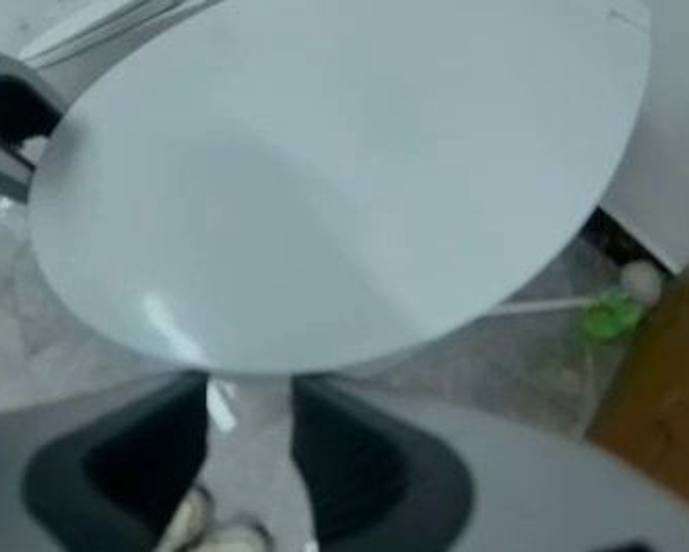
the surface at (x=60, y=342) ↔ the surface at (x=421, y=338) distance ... 79.4cm.
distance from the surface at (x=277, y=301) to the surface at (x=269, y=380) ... 2.9cm.
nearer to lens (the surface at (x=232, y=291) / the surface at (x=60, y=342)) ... The surface at (x=232, y=291).
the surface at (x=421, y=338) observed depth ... 12.1cm.
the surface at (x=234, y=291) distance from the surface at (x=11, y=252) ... 109.3cm.
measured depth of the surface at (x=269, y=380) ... 11.2cm.
